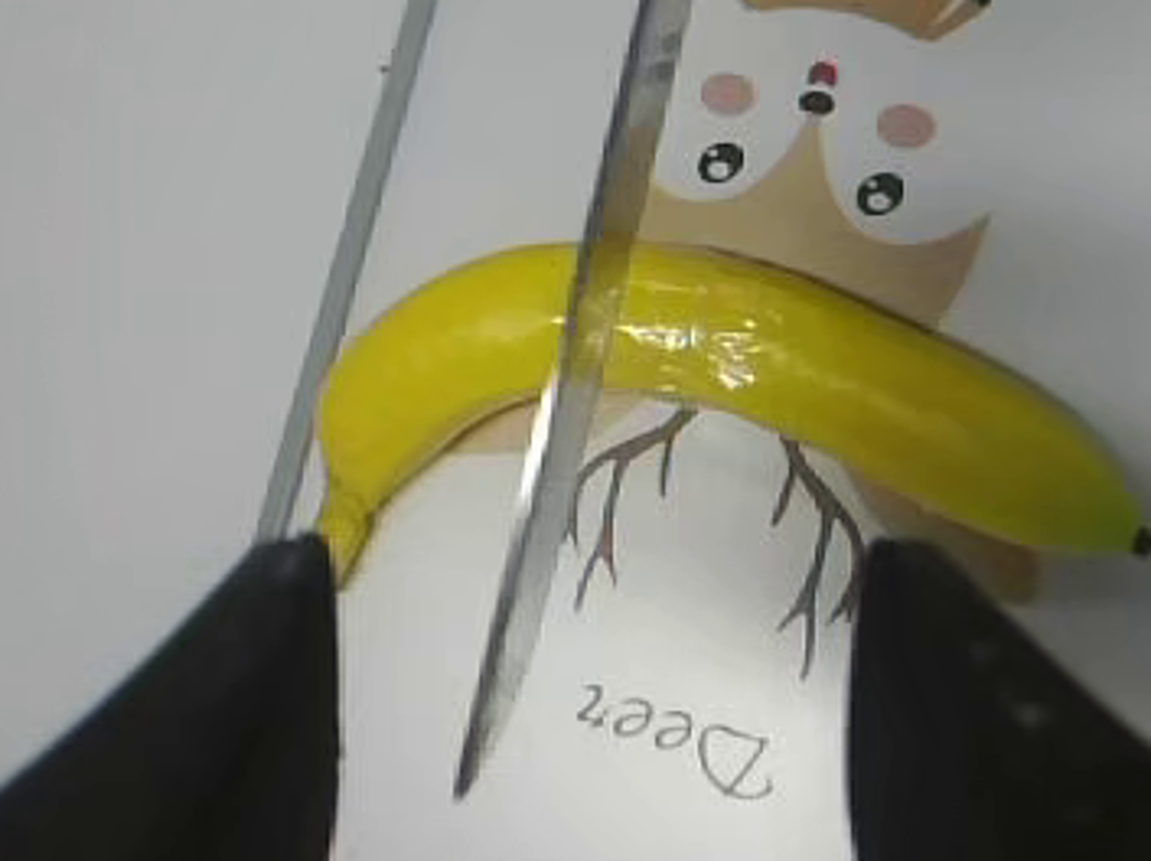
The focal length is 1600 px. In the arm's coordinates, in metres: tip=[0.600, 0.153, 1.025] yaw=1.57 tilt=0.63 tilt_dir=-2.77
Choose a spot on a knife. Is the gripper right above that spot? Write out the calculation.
Knife: at (526, 624)
Going straight down, the gripper lands at: (863, 625)
Offset right in the image ≈ -0.077 m
Offset up in the image ≈ -0.001 m
Image right, in the arm's axes = (cos(yaw), sin(yaw)) = (cos(1.57), sin(1.57)) = (0.001, 1.000)
Image up, in the arm's axes = (-sin(yaw), cos(yaw)) = (-1.000, 0.001)
Move = offset right · image right + offset up · image up = -0.077 · (0.001, 1.000) + (-0.001) · (-1.000, 0.001) = (0.001, -0.077) m
Target = tip + move = (0.600, 0.153) + (0.001, -0.077) = (0.601, 0.076) m
Distance to move = √(0.001² + (-0.077)²) = 0.077 m
Lined up (within 0.02 m)? 0.077 ≥ 0.02, so no
